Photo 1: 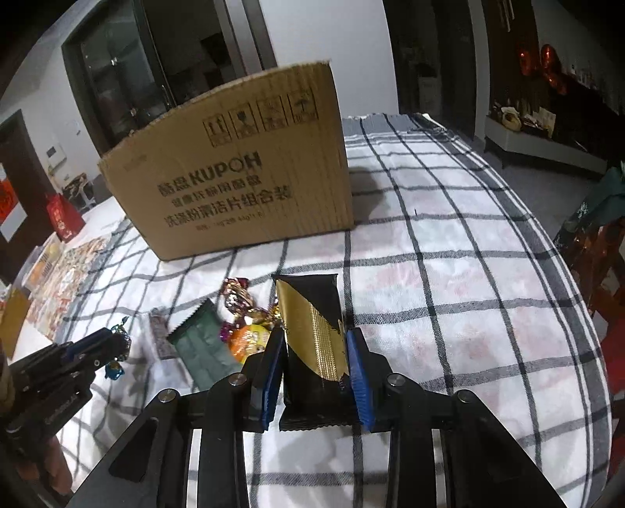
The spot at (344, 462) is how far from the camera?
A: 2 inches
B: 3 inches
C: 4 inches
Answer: C
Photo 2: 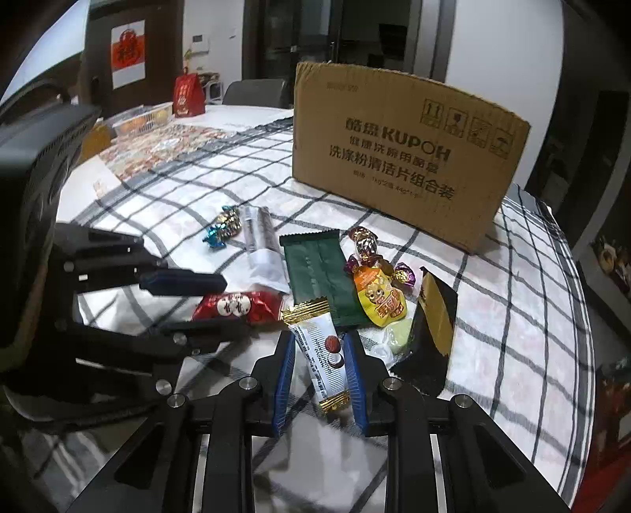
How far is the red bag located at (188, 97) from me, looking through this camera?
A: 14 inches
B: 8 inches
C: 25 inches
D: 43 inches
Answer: C
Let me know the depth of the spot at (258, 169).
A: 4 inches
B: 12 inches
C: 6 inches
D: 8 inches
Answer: B
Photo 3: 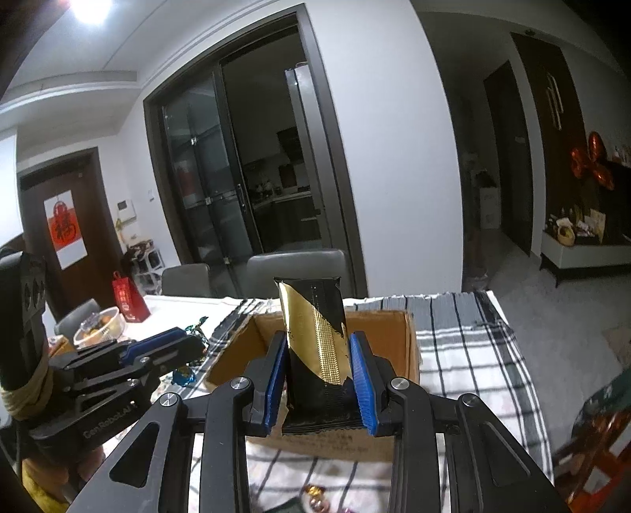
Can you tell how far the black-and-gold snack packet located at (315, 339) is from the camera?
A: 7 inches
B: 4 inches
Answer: B
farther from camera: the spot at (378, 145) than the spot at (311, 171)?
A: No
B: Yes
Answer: A
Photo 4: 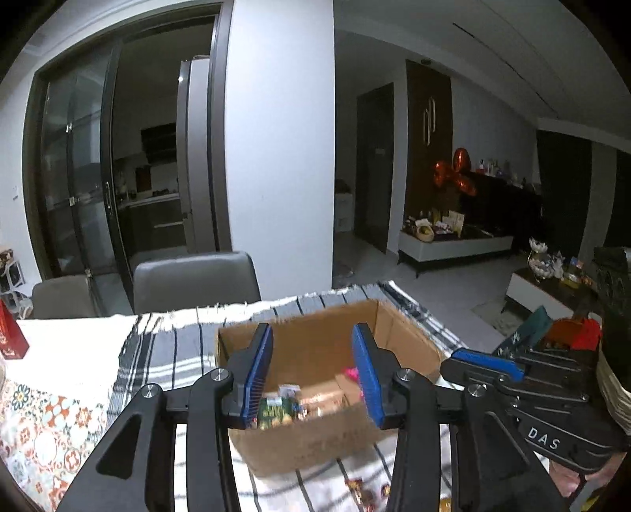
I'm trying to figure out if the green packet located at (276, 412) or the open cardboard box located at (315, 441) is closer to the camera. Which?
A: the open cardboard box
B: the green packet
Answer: A
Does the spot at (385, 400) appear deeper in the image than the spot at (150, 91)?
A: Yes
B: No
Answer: B
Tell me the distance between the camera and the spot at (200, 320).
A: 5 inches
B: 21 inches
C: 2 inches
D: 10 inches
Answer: B
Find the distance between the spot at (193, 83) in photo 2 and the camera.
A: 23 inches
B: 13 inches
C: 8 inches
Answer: A
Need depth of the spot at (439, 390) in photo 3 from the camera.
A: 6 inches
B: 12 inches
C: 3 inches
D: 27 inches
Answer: B
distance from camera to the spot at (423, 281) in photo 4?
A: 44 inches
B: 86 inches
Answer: B
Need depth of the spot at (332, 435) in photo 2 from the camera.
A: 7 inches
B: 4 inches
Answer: B
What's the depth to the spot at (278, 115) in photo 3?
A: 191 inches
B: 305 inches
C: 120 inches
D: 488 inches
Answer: C
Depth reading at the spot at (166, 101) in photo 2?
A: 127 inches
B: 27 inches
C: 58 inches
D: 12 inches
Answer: C
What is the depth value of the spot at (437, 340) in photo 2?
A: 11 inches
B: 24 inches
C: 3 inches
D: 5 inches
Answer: D
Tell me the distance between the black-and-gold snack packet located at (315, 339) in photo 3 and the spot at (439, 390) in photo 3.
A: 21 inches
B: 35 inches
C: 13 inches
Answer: C
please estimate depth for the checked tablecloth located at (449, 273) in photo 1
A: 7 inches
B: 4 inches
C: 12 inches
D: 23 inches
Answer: A
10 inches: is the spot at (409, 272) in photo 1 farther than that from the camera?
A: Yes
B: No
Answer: B
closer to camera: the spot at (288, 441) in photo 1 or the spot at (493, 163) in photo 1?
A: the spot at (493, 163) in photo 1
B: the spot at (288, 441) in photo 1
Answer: B
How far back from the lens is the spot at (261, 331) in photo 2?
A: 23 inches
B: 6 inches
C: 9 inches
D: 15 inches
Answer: B
